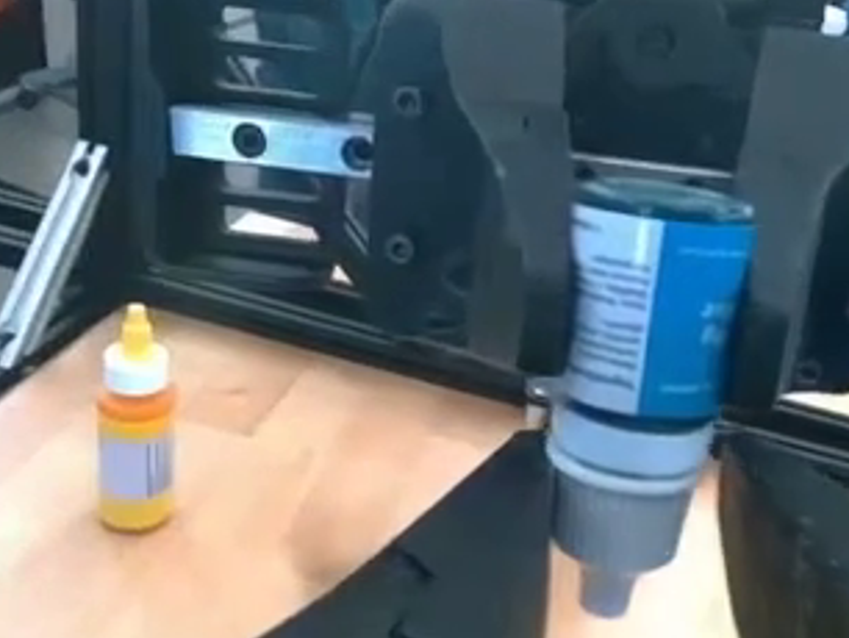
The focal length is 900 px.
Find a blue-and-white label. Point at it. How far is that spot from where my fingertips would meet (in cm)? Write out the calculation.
Where the fingertips would meet: pixel (642, 495), depth ≈ 10.9 cm
Blue-and-white label: pixel (658, 264), depth ≈ 10.1 cm
Forward = object depth - fingertip depth = 10.1 - 10.9 = -0.8 cm
Right of the fingertips ≈ 0.1 cm
Down from the fingertips ≈ -2.7 cm
Straight-line distance = √(forward² + right² + down²) = √((-0.8)² + 0.1² + (-2.7)²) = 2.8 cm
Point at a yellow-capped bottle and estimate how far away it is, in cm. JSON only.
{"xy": [134, 403], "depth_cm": 41.1}
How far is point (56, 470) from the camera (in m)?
0.472
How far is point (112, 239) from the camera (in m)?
0.605
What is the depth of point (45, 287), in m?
0.561
